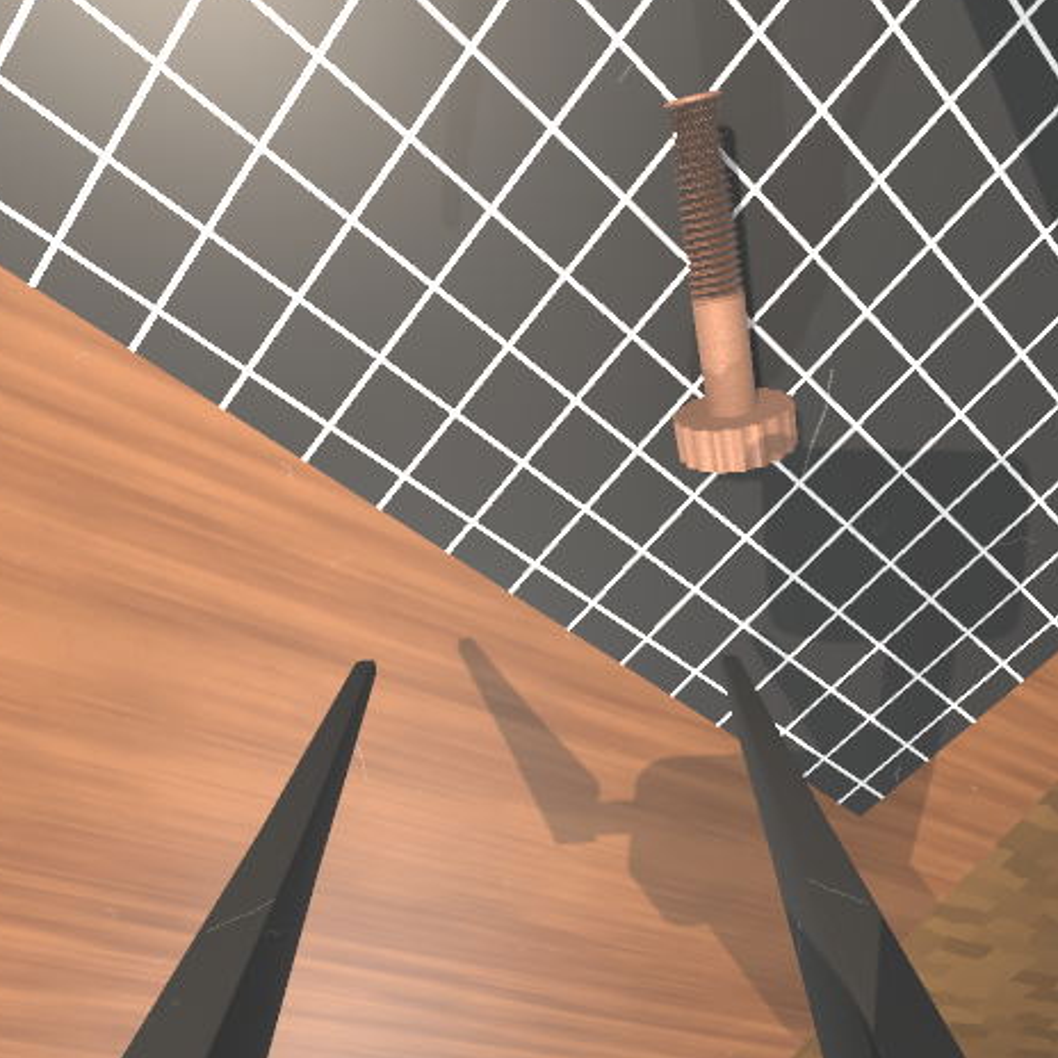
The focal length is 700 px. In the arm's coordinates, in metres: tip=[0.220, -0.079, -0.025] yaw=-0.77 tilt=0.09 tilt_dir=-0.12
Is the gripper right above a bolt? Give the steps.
Bolt: at (719, 315)
Spot straight below the gripper: (539, 565)
Error right in the picture ≈ 0.039 m
Error up in the picture ≈ 0.071 m
Picture right, in the arm's axes = (cos(yaw), sin(yaw)) = (cos(-0.77), sin(-0.77)) = (0.718, -0.696)
Picture up, in the arm's axes = (-sin(yaw), cos(yaw)) = (0.696, 0.718)
Move = error right * picture right + error up * picture up = 0.039 * (0.718, -0.696) + 0.071 * (0.696, 0.718) = (0.077, 0.024) m
Goal = tip + move = (0.220, -0.079) + (0.077, 0.024) = (0.297, -0.055) m
Distance to move = sqrt(0.077^2 + 0.024^2) = 0.081 m
Lined up (within 0.02 m)? 0.081 >= 0.02, so no
